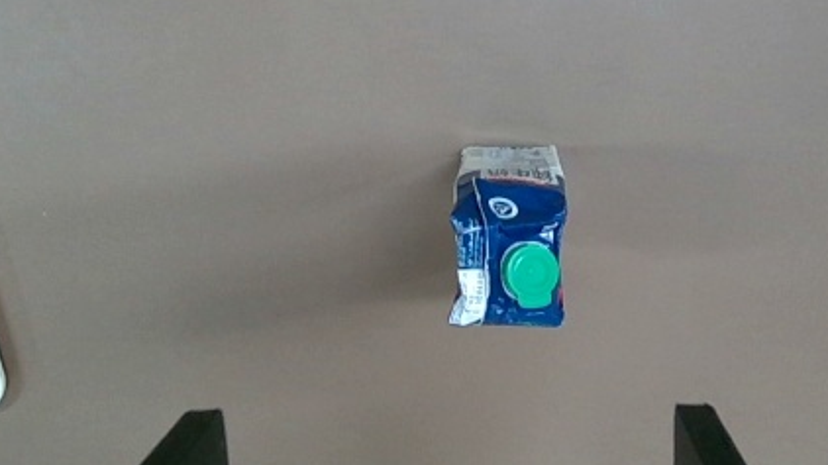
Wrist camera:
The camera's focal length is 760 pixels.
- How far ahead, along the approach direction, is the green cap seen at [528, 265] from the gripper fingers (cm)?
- ~25.4 centimetres.
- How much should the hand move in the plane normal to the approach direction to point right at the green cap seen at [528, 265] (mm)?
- Right by 29 millimetres, down by 38 millimetres.
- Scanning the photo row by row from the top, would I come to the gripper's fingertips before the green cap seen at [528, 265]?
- No.
